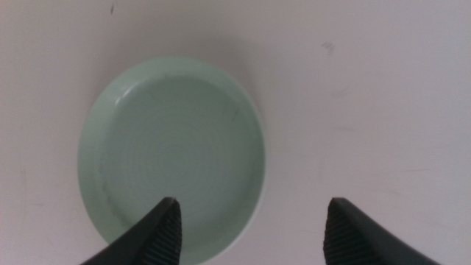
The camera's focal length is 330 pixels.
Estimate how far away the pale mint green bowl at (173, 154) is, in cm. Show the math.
Actual span ≈ 17.7 cm
Opposite edges: (83, 130), (262, 184)
Apparent span = sqrt((262 - 83)^2 + (184 - 130)^2) = 187 px
Distance from the camera = focal length * actual span / apparent span = 330 * 17.7 / 187 = 31.2 cm
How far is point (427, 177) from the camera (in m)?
0.260
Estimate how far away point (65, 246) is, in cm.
35.3
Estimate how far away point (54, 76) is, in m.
0.370
